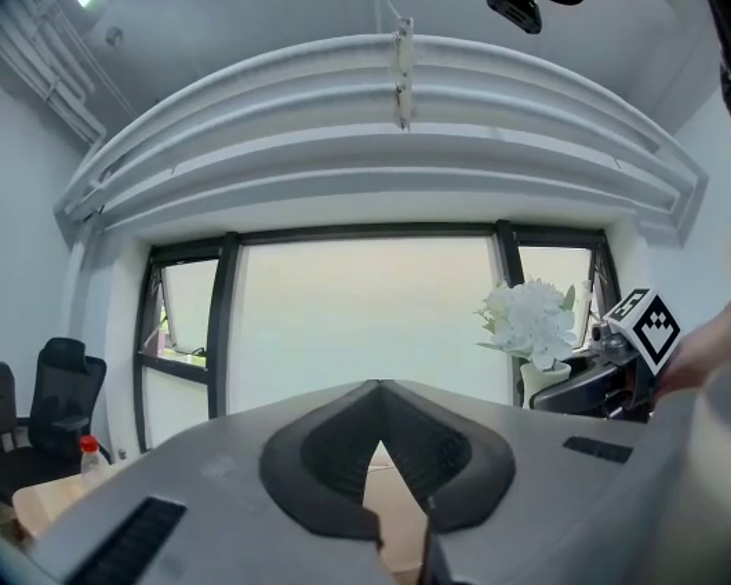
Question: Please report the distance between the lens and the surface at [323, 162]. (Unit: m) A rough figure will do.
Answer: 0.90

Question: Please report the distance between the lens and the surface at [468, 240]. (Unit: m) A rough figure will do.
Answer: 1.11

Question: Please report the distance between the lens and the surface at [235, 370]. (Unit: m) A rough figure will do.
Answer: 1.08

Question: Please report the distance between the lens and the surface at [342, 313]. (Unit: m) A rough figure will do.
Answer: 1.09

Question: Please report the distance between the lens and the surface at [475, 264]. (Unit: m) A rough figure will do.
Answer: 1.08

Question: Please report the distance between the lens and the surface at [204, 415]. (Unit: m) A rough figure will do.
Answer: 0.99

